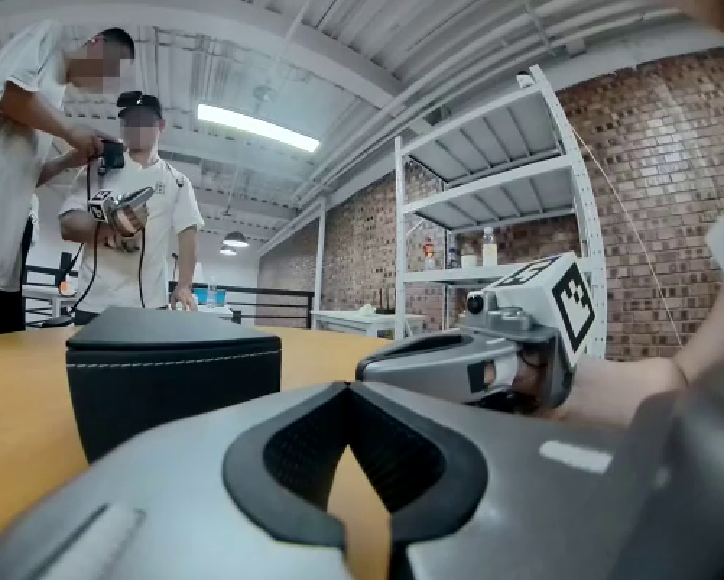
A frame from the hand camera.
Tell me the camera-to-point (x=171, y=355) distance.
13.8 centimeters
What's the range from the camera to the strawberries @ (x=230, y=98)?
Not in frame
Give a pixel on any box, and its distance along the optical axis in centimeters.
(x=172, y=373), 13.6 centimeters
